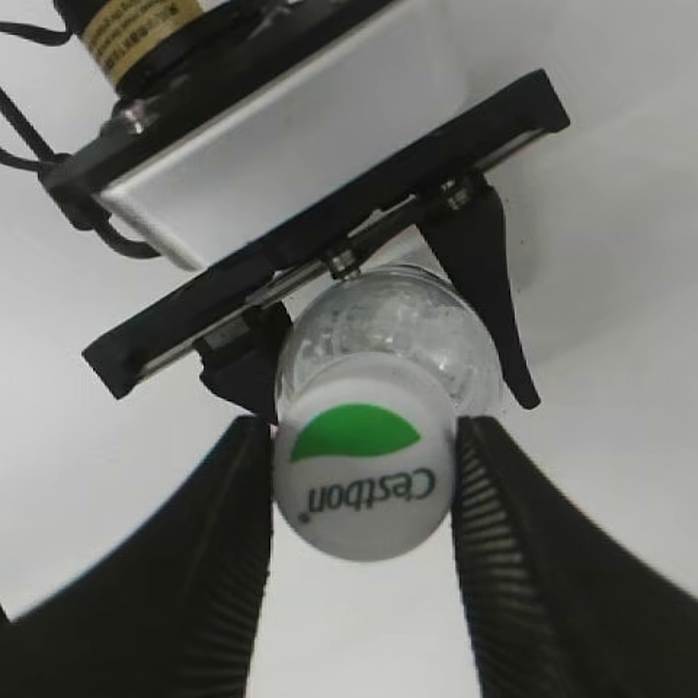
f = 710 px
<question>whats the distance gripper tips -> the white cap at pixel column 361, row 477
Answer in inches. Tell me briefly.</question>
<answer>0.5 in in a straight line.</answer>
